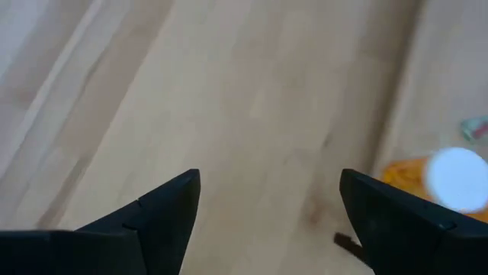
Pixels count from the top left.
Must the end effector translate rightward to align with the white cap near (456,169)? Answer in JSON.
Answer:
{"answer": true}
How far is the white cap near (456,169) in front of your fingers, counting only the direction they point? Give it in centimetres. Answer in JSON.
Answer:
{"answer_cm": 5.8}
